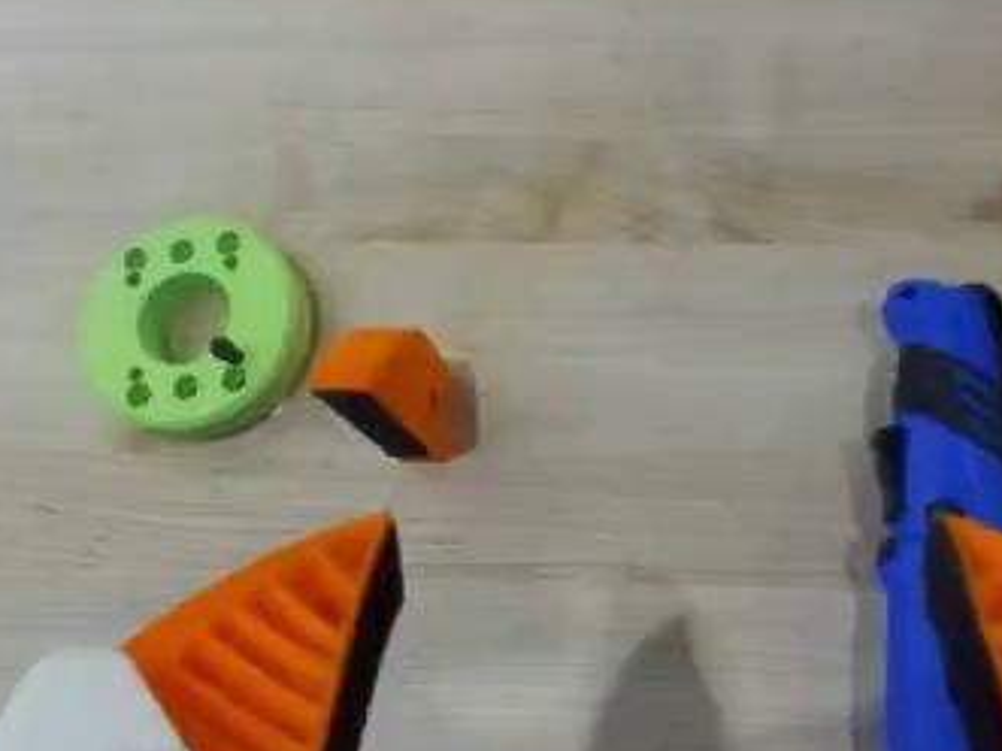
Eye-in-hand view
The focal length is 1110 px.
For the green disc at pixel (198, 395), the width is 9.0 cm.
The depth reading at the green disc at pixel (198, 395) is 42.2 cm.
